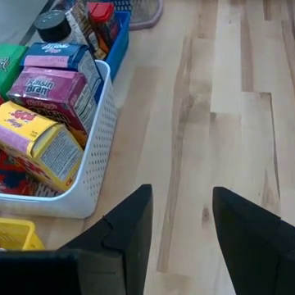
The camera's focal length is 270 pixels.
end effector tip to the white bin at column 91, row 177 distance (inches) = 8.0
